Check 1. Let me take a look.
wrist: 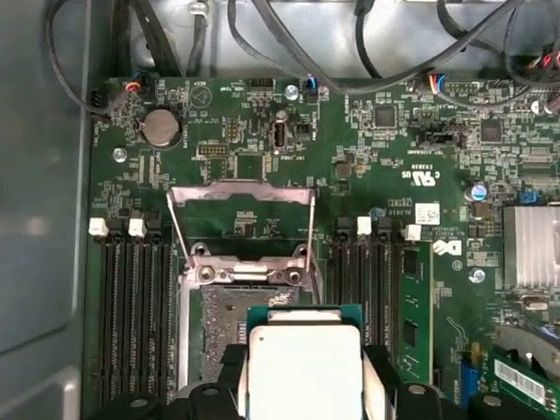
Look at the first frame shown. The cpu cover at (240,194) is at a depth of 217 millimetres.
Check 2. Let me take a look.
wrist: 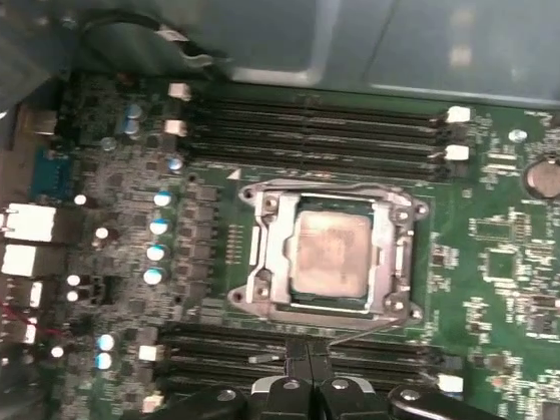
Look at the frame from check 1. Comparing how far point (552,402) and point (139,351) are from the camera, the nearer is point (552,402).
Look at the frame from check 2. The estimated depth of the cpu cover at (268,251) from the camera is 210 millimetres.
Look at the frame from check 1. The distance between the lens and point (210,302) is 210 millimetres.
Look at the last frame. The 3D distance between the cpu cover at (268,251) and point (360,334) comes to 65 millimetres.
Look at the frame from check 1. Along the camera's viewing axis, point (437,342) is 211 millimetres out.
